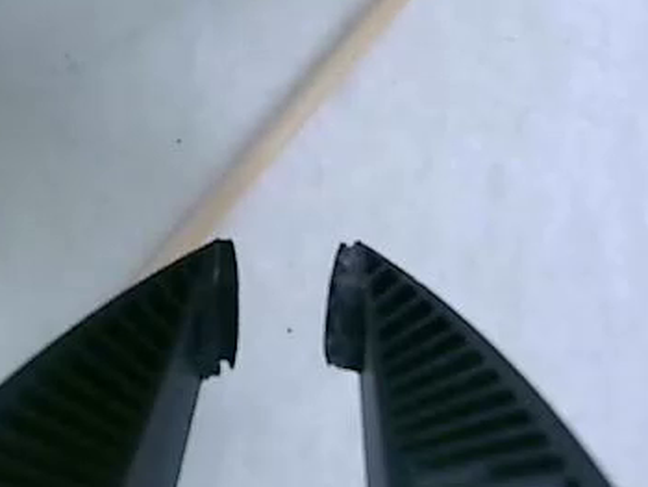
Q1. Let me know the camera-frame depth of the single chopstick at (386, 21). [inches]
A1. ~6.7 inches

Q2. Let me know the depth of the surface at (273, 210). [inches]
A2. ~6.7 inches

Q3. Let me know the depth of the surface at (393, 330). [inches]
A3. ~4.5 inches

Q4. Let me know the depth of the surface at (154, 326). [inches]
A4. ~4.5 inches

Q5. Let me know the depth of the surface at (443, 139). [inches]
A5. ~6.8 inches

